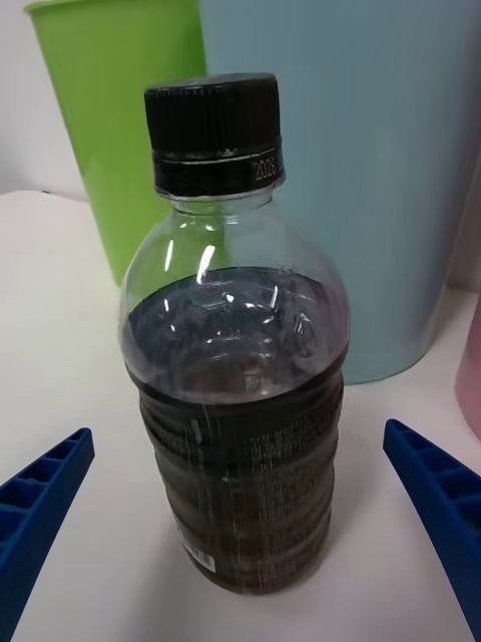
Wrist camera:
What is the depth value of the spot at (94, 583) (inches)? 6.8 inches
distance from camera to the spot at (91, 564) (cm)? 18.0 centimetres
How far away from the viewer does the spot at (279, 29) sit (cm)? 15.7 centimetres
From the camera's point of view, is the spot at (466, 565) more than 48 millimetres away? yes
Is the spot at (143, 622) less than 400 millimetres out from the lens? yes
